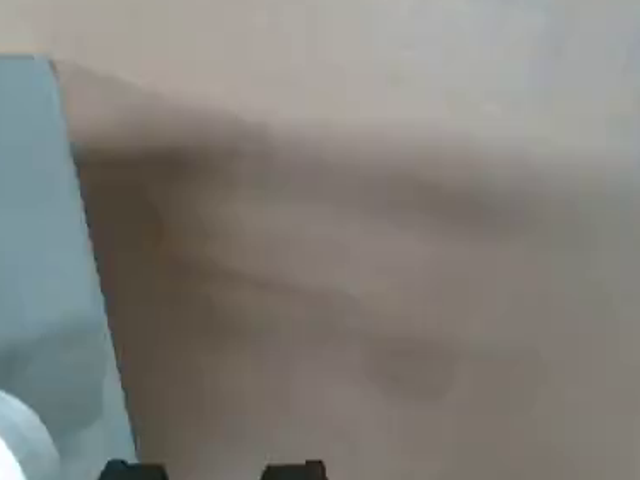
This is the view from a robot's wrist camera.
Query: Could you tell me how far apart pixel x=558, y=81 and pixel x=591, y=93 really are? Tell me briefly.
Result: It comes to 0.016m.
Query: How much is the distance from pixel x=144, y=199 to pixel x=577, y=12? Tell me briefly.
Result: I'd say 0.242m.
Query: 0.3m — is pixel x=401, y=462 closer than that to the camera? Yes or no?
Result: No
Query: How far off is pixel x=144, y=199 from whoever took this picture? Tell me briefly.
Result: The depth is 0.382m.
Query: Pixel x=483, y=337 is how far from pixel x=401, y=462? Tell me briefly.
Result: ~0.092m
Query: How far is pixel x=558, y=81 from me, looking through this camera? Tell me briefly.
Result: Maybe 0.329m.
